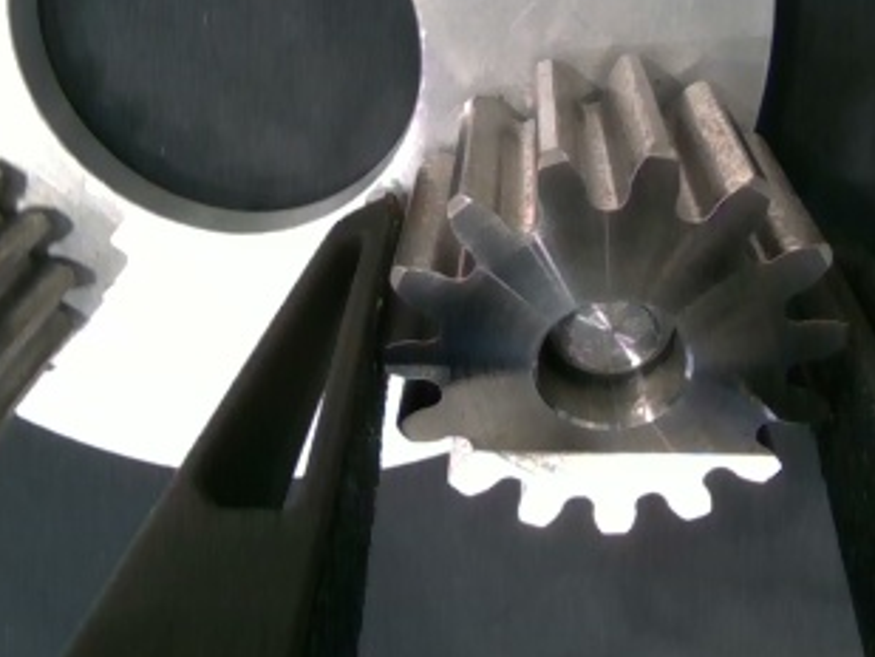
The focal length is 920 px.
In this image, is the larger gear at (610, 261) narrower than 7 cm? yes
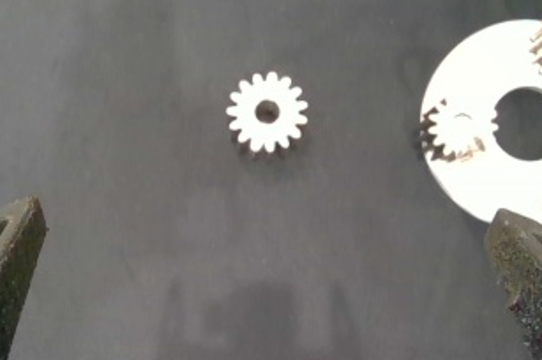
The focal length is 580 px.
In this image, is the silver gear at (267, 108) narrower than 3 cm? no
